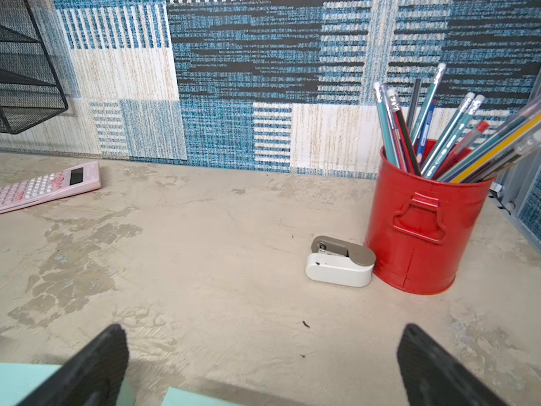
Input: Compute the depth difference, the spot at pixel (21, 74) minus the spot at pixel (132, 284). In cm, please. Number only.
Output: 23.6
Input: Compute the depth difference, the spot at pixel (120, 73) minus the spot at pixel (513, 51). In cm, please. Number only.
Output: 12.2
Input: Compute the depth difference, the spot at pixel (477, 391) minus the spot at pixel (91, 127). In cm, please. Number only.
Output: -50.0
